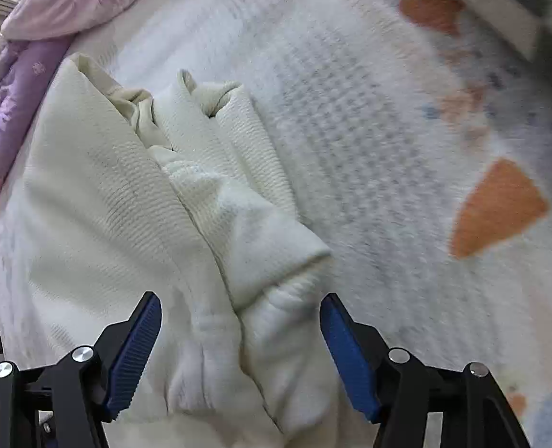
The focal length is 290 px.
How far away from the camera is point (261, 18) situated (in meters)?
0.246

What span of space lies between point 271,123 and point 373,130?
0.084 m

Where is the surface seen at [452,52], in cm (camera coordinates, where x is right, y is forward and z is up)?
(13.6, 16.1, 12.4)

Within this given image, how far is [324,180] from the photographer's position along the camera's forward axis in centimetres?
20.8

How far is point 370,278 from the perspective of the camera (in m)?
0.187

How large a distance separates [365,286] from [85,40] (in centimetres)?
64.9

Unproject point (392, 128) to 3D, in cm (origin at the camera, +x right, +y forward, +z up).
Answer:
(8.2, 18.6, 6.5)

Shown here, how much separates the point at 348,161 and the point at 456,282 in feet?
0.361

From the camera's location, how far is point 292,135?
221 millimetres

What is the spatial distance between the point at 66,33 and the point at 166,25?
30.6cm

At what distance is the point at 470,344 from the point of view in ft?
0.491

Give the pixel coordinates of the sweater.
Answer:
(153, 237)

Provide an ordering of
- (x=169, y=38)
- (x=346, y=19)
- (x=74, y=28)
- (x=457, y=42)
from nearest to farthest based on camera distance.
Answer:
(x=457, y=42) → (x=346, y=19) → (x=169, y=38) → (x=74, y=28)

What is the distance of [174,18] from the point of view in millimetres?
317

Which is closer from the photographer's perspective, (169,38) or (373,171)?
(373,171)

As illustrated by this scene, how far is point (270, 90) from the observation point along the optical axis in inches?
9.22

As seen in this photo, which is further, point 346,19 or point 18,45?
point 18,45

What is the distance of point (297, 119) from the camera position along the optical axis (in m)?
0.220
